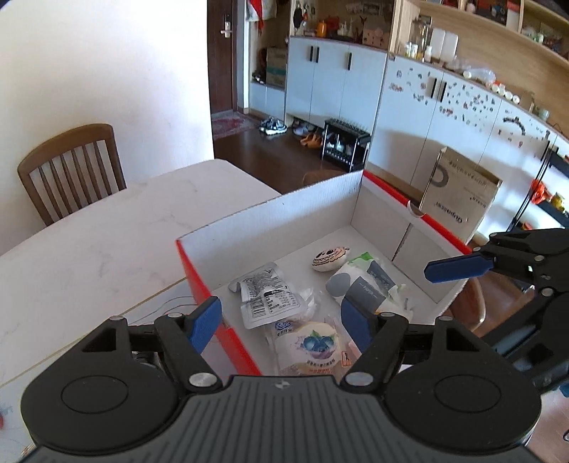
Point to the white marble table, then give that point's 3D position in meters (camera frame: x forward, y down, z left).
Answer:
(106, 242), at (0.389, 0.009, 0.302)

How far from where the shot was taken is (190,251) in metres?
0.28

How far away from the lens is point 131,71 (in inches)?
31.46

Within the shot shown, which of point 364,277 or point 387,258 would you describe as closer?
point 364,277

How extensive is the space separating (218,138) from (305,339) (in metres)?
2.50

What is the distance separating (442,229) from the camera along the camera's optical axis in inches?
11.54

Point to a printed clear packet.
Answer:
(265, 295)

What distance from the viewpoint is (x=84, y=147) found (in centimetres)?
79.8

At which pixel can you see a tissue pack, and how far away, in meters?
(366, 285), 0.299 meters

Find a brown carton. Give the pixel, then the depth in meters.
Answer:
(458, 199), 1.381 meters

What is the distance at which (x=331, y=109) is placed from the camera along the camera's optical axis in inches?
81.04

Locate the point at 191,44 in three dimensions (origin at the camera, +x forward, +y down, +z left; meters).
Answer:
(0.891, -0.839, 0.392)

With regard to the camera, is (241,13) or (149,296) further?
(241,13)

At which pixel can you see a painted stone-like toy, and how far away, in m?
(329, 256), 0.343 m

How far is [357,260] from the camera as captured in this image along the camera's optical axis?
0.33 metres

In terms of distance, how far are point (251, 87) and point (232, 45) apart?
573 mm

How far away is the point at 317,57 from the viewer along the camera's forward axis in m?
1.86

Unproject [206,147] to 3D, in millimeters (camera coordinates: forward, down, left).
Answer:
(1290, -462, 390)

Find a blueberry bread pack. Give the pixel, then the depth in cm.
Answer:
[313,347], 24.7 cm

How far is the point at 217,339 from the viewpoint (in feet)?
0.96

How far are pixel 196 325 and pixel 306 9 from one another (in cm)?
275.3

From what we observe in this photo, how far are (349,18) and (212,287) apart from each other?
2.51 m

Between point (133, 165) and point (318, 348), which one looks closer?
point (318, 348)
